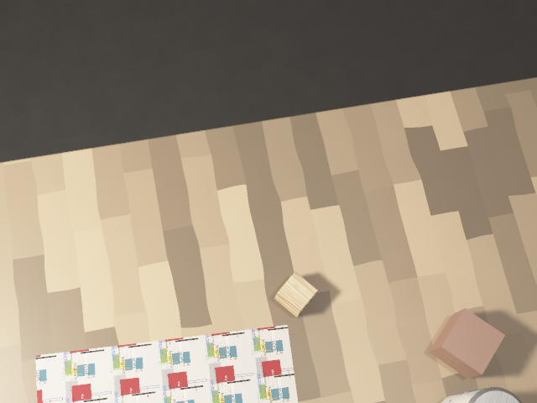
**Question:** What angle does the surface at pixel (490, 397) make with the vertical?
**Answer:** Around 90 degrees.

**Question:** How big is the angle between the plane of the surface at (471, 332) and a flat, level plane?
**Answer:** Around 0 degrees.

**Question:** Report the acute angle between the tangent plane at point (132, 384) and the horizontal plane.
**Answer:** Around 0 degrees.

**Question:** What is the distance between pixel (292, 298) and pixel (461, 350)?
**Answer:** Around 7.9 in.

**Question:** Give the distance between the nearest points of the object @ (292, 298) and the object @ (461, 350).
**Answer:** Around 6.0 in.

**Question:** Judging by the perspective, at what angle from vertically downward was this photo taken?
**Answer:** Around 18 degrees.

